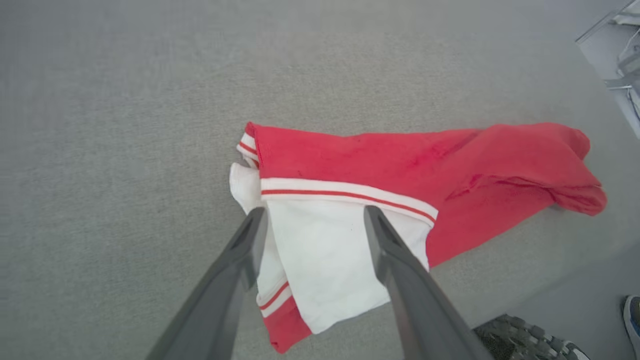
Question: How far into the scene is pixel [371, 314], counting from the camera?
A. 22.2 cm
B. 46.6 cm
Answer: A. 22.2 cm

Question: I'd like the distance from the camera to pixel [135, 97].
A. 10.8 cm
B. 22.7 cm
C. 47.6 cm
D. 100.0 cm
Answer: B. 22.7 cm

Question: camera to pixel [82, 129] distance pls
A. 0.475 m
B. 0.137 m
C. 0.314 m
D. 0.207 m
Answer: D. 0.207 m

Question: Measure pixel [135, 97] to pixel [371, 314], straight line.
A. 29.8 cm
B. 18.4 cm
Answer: A. 29.8 cm

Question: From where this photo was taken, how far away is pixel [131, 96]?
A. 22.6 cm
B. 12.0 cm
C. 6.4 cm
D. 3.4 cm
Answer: A. 22.6 cm

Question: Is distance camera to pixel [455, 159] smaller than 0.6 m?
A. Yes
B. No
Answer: A. Yes

